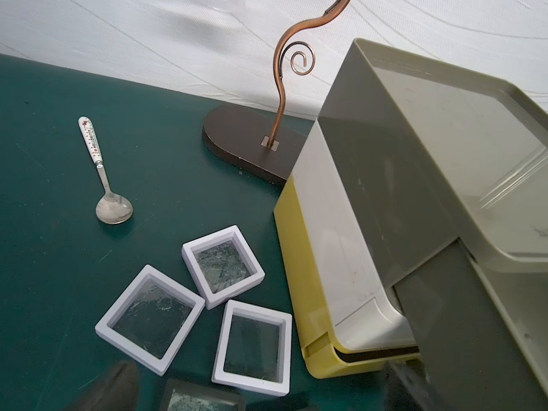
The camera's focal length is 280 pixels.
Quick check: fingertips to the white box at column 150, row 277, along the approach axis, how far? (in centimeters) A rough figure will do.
~16cm
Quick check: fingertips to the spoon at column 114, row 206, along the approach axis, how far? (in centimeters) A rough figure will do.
~22cm
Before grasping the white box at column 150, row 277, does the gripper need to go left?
yep
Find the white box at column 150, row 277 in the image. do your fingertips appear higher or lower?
lower
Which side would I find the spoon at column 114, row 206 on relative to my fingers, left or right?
left
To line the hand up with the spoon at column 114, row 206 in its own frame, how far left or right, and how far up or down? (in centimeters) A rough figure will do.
16cm left; 3cm down
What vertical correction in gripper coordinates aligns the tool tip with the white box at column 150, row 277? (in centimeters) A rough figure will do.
8cm down
